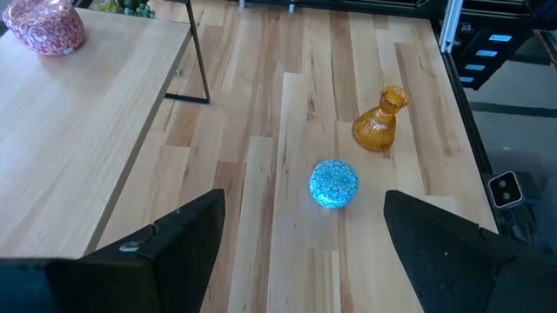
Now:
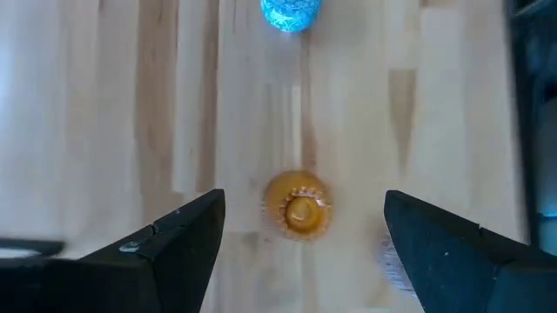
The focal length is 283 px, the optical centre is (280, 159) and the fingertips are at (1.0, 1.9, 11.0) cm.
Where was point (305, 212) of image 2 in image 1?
out of view
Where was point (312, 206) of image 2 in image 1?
out of view
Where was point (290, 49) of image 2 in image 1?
[329, 220]
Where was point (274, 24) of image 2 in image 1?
[319, 202]
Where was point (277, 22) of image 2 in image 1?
[322, 201]
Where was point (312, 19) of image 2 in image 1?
[348, 202]
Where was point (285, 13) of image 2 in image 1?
[331, 198]
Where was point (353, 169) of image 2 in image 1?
out of view
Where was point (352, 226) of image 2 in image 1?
out of view
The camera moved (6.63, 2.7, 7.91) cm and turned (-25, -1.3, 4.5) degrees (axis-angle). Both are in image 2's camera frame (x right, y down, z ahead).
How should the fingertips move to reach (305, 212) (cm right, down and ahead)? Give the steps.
Same point in image 1: out of view, so can't triangulate
Depth: about 20.8 cm
Right of the camera = (x - centre x) * depth / focal length = (305 - 280) * 20.8 / 283 = 1.8 cm
Down from the camera = (y - centre y) * depth / focal length = (212 - 159) * 20.8 / 283 = 3.9 cm
From the fingertips = (right, down, depth) - fingertips = (1.8, 3.9, 20.8) - (1.0, 1.9, 11.0) = (0.8, 2.0, 9.8) cm
Between the fingers? no
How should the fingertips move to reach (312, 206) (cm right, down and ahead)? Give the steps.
Same point in image 1: out of view, so can't triangulate
Depth: about 20.9 cm
Right of the camera = (x - centre x) * depth / focal length = (312 - 280) * 20.9 / 283 = 2.4 cm
Down from the camera = (y - centre y) * depth / focal length = (206 - 159) * 20.9 / 283 = 3.5 cm
From the fingertips = (right, down, depth) - fingertips = (2.4, 3.5, 20.9) - (1.0, 1.9, 11.0) = (1.4, 1.6, 9.9) cm
Between the fingers? no
